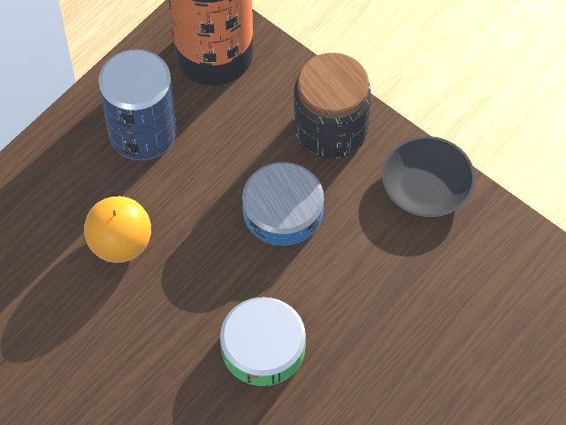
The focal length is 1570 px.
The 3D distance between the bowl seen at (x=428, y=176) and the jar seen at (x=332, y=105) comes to 0.14 m.
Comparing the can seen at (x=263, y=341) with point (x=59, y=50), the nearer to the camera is the can seen at (x=263, y=341).
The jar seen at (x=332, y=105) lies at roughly 1.62 m from the camera.
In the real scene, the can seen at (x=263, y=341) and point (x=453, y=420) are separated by 0.20 m, point to point.
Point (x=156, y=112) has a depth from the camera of 1.62 m.
